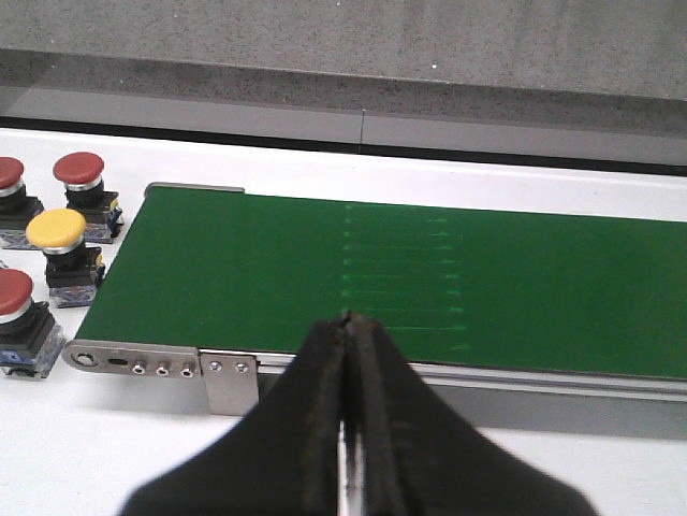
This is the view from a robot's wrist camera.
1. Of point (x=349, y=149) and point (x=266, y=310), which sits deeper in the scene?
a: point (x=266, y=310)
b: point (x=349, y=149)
b
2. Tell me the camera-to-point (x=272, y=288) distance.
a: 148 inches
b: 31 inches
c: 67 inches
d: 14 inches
d
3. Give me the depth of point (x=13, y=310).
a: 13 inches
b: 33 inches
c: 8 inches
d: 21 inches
a
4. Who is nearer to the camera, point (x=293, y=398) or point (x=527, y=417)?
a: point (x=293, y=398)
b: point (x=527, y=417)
a
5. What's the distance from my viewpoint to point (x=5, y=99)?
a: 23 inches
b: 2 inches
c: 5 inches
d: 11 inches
a
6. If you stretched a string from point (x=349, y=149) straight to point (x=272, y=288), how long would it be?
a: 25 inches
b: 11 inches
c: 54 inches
b
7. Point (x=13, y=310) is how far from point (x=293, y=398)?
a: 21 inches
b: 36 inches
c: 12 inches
c
